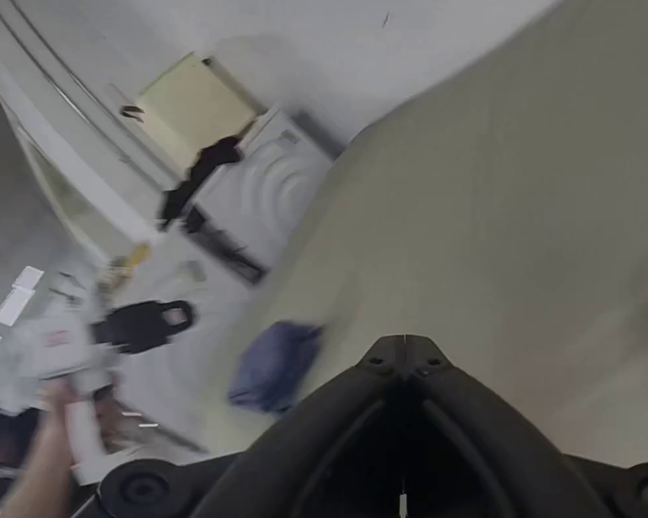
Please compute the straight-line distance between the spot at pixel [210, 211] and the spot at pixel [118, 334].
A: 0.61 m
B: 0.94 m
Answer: B
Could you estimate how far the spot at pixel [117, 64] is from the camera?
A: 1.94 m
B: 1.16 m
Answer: A
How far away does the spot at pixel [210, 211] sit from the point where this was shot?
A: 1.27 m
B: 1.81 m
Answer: A
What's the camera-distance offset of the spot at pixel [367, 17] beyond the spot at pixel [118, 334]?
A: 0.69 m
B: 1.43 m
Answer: A
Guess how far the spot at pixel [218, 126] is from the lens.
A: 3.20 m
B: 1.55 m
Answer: B
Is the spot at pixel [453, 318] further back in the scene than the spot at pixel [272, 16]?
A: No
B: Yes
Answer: A
